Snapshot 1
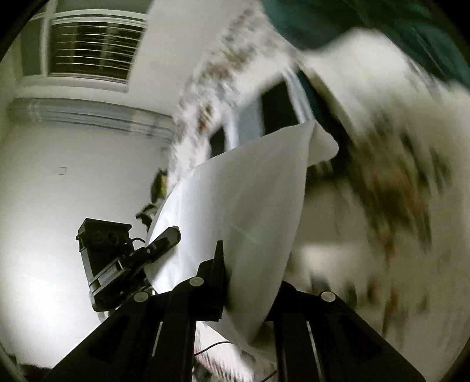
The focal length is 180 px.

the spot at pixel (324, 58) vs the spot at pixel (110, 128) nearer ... spot at pixel (324, 58)
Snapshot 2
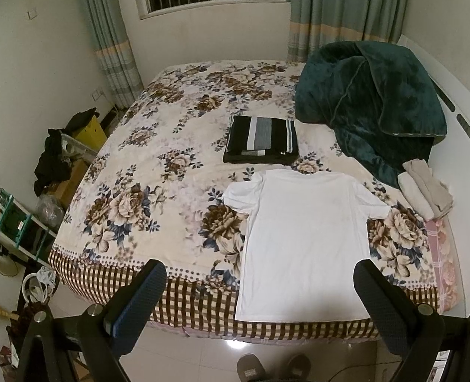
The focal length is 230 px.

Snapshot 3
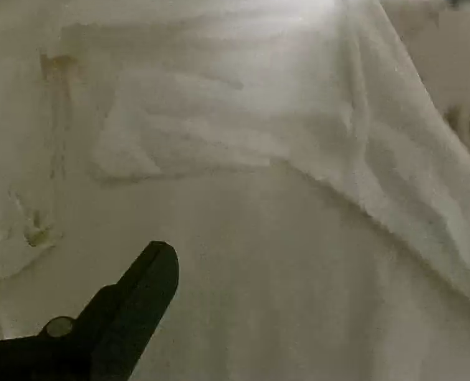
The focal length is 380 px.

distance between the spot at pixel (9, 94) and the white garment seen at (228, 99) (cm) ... 18.2
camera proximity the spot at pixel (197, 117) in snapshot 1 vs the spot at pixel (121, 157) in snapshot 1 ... spot at pixel (197, 117) in snapshot 1
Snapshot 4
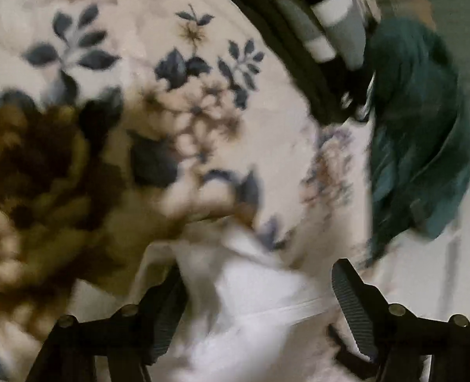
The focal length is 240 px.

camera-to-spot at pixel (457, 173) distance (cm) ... 52.8
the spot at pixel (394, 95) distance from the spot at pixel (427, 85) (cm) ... 15.1
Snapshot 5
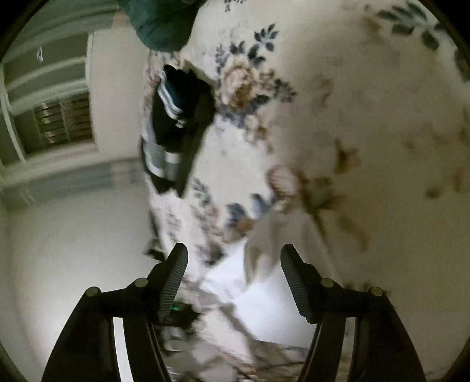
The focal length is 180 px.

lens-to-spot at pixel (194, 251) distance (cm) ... 51.0
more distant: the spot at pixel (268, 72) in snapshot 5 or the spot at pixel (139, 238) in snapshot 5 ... spot at pixel (139, 238) in snapshot 5
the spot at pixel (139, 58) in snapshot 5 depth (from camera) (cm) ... 100.7
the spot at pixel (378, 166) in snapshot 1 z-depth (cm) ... 22.5
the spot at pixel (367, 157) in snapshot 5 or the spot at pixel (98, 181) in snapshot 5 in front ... spot at pixel (367, 157) in snapshot 5
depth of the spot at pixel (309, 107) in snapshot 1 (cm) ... 27.5
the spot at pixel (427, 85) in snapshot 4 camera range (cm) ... 50.0
